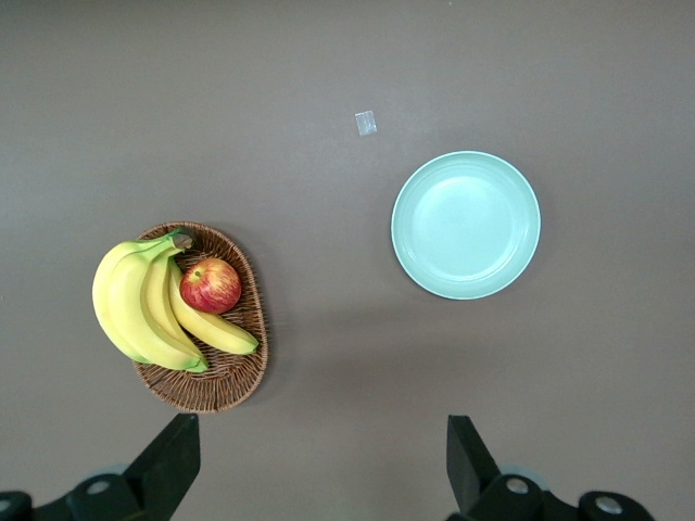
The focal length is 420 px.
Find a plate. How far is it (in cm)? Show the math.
Location: (467, 214)
Opposite edges: (391, 225), (540, 225)
Apparent span = 540 − 391 = 149 px
True span ≈ 19.6 cm
Distance from the camera = focal length × true span ÷ apparent span = 420 × 19.6 ÷ 149 = 55.2 cm
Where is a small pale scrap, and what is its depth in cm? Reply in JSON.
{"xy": [365, 118], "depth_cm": 56.8}
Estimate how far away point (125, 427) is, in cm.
65.0
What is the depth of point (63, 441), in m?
0.659
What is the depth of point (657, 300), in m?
0.578
